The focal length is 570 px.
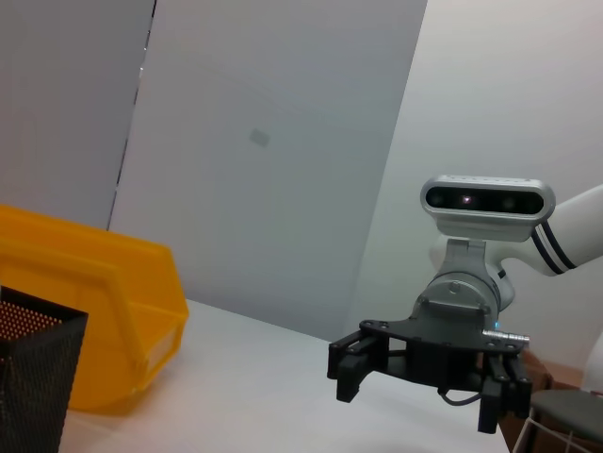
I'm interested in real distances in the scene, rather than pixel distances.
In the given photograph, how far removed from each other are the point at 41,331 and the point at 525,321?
233.9 cm

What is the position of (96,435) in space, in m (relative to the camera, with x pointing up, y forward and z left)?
(-0.147, 0.412, 0.141)

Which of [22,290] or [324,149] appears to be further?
[324,149]

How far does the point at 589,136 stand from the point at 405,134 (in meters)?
0.691

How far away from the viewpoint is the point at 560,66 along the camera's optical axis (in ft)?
7.225

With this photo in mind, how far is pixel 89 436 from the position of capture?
0.409 m

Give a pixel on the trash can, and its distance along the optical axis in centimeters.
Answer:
[94, 301], 43.7 centimeters

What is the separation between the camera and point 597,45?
2.186 metres

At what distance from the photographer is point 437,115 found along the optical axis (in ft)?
7.380

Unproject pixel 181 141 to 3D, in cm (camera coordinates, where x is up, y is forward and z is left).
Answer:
(13.7, 89.1, 17.6)

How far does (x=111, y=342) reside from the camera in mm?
444

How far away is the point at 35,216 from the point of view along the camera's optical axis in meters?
0.564

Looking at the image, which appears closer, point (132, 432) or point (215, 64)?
point (132, 432)

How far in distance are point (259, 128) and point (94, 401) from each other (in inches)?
20.96

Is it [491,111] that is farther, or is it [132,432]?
[491,111]

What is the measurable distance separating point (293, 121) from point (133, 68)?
25.0cm

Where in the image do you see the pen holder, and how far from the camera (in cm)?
(34, 377), 30.4 cm

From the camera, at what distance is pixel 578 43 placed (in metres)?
2.191

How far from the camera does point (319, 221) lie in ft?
2.952
